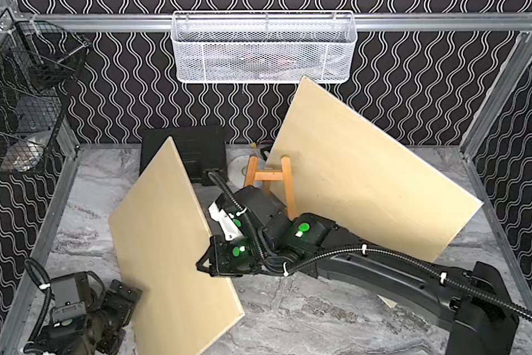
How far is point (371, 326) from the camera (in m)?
0.900
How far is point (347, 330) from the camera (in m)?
0.895
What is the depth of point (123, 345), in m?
0.868
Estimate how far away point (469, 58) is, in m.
1.050
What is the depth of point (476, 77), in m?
1.091
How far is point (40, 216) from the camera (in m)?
1.112
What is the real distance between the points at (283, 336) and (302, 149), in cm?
41.5
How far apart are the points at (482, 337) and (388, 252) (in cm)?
13.4
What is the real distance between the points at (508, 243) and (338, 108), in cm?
61.8
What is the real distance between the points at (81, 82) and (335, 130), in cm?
69.1
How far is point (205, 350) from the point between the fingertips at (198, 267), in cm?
14.6
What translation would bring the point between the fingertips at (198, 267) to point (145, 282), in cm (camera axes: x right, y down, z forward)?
-12.8, 5.6, 12.1
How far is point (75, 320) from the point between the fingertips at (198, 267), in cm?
22.7
